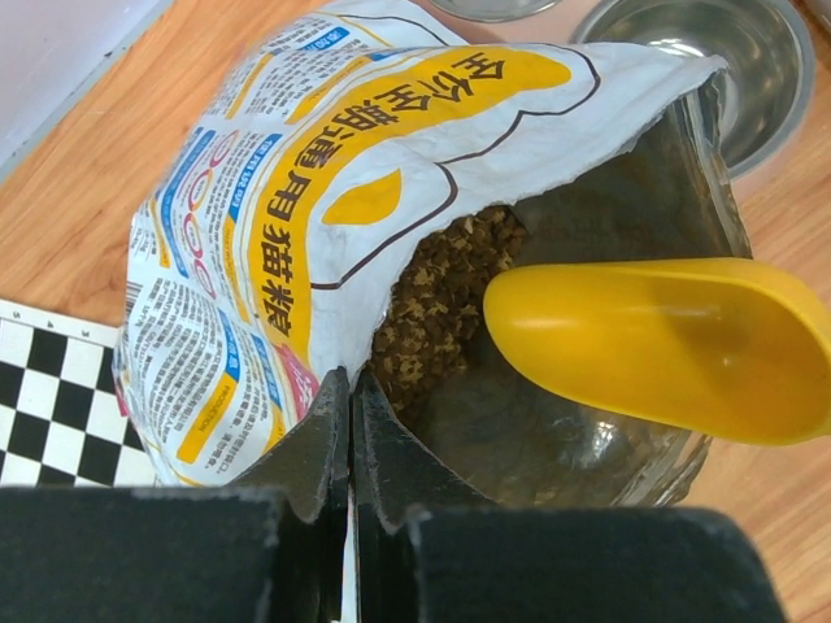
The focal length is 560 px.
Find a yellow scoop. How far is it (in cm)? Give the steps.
Position in the image: (697, 344)
Endpoints: (691, 260), (691, 428)
Apparent size = 428 - 260 = 168 px
Physical size ~ 5.8 cm
Distance from the camera = focal length * physical size / apparent size = 560 * 5.8 / 168 = 19.3 cm
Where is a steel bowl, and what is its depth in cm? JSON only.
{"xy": [751, 31], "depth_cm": 32.7}
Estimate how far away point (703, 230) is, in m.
0.202
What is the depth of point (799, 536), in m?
0.339
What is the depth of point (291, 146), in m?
0.175
